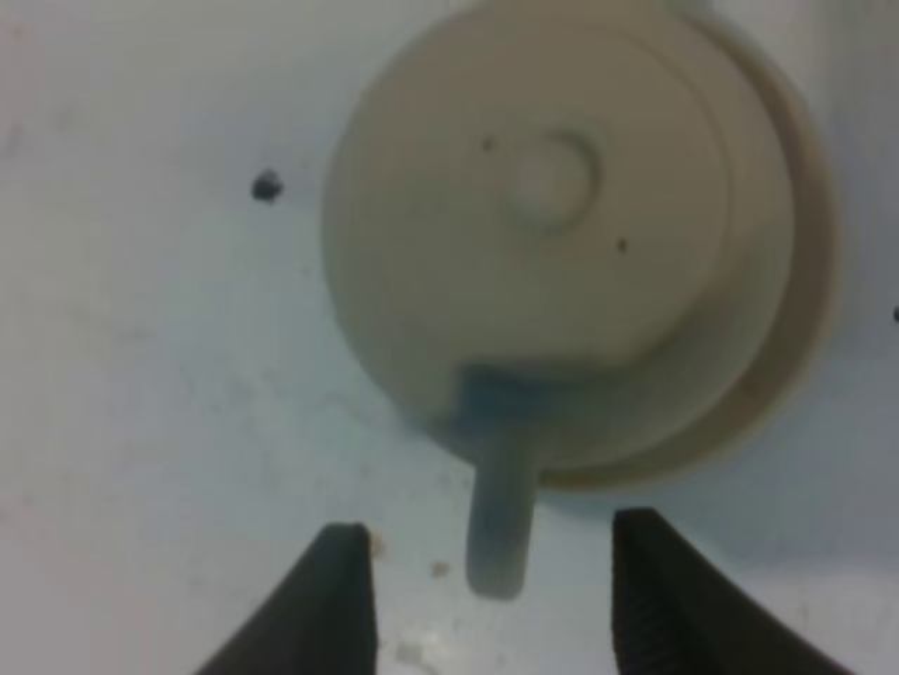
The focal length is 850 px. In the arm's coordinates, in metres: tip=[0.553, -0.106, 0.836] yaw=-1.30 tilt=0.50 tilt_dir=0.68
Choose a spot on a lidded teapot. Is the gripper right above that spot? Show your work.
Lidded teapot: at (561, 210)
Where the gripper would land: (497, 520)
Gap right in the picture ≈ 0.013 m
Gap up in the picture ≈ 0.050 m
Picture right, in the arm's axes = (cos(yaw), sin(yaw)) = (cos(-1.30), sin(-1.30)) = (0.267, -0.964)
Picture up, in the arm's axes = (-sin(yaw), cos(yaw)) = (0.964, 0.267)
Move = gap right * picture right + gap up * picture up = 0.013 * (0.267, -0.964) + 0.050 * (0.964, 0.267) = (0.052, 0.001) m
Goal = tip + move = (0.553, -0.106) + (0.052, 0.001) = (0.605, -0.105) m
Distance to move = sqrt(0.052^2 + 0.001^2) = 0.052 m
Lined up (within 0.02 m)? 0.052 >= 0.02, so no
